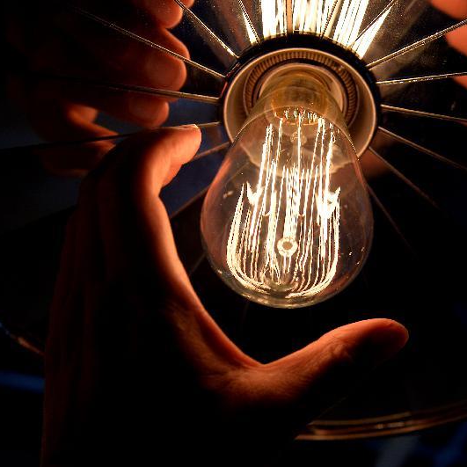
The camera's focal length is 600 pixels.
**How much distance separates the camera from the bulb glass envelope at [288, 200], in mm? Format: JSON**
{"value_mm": 237}

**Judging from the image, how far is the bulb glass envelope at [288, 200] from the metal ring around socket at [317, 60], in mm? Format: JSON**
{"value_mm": 59}

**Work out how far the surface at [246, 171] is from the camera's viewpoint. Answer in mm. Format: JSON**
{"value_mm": 241}

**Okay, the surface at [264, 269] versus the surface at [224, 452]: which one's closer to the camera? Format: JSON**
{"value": "surface at [224, 452]"}

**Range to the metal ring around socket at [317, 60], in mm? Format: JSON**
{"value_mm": 244}

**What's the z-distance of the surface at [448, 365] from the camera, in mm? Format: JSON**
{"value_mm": 263}

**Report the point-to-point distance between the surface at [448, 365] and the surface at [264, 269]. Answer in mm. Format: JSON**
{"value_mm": 95}

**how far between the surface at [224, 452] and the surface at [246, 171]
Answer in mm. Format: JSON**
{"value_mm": 109}

